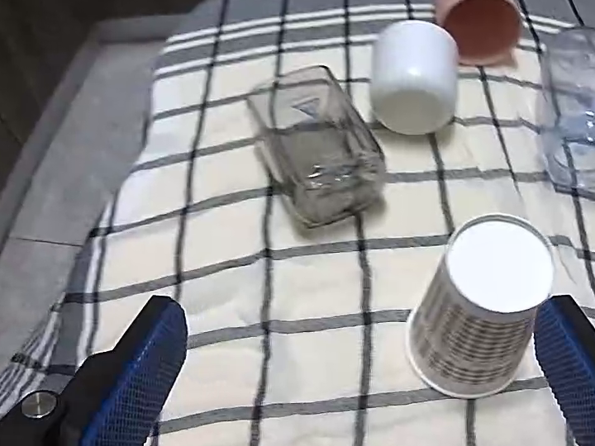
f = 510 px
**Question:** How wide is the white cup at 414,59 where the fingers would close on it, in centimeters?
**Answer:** 6.2 centimeters

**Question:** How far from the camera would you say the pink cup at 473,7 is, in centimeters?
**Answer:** 41.4 centimeters

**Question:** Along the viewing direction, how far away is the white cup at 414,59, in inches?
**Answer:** 13.7 inches

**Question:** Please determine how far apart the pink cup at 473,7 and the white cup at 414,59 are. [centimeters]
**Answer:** 10.9 centimeters

